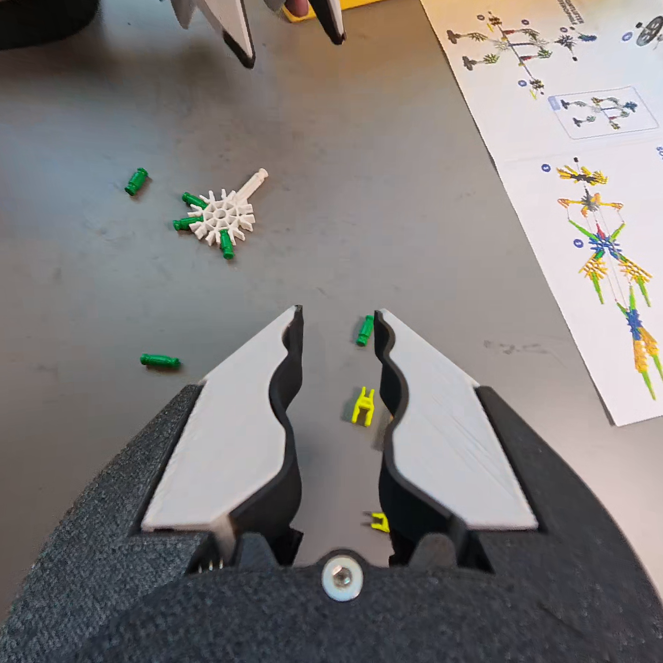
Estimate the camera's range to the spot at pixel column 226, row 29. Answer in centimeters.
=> approx. 16.8 cm
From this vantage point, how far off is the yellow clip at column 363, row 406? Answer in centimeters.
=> approx. 17.9 cm
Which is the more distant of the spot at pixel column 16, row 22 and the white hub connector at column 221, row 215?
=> the spot at pixel column 16, row 22
